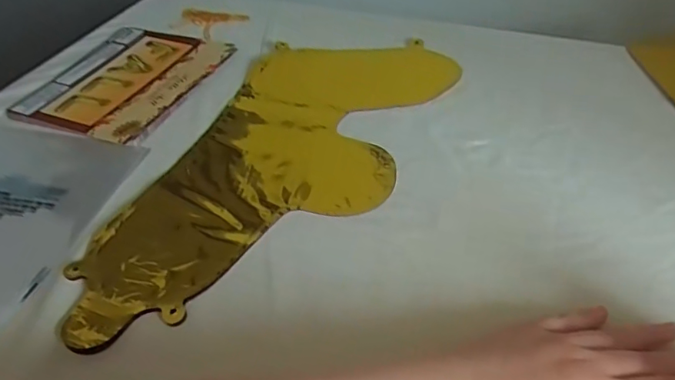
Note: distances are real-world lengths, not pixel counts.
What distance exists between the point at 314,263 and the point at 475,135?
0.657 feet

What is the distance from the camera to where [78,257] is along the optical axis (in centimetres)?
42.2

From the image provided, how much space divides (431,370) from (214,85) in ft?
1.362

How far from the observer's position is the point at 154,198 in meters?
0.447

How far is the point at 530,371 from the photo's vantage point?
11.39 inches

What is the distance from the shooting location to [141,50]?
66.1cm

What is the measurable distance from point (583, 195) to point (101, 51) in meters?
0.572

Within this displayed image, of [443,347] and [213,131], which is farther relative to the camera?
[213,131]

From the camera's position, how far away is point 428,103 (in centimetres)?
54.7

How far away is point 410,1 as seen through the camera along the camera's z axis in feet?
4.448

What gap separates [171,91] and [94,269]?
247 mm

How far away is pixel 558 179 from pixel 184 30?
512 millimetres

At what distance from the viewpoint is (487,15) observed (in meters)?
1.362

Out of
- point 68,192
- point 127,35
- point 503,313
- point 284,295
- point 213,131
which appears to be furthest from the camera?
point 127,35

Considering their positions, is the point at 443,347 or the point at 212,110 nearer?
the point at 443,347

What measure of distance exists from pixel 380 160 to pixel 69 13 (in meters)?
1.404

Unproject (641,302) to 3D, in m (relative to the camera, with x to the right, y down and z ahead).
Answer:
(0.198, 0.073, 0.357)

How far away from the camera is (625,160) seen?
18.05 inches

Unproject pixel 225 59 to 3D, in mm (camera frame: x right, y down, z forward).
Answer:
(-130, -151, 633)

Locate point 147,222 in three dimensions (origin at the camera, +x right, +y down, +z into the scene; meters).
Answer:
(-0.148, 0.026, 0.428)

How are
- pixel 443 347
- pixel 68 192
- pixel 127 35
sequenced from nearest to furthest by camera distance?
pixel 443 347 → pixel 68 192 → pixel 127 35

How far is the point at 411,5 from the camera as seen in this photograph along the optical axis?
4.456 ft

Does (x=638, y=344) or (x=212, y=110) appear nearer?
(x=638, y=344)
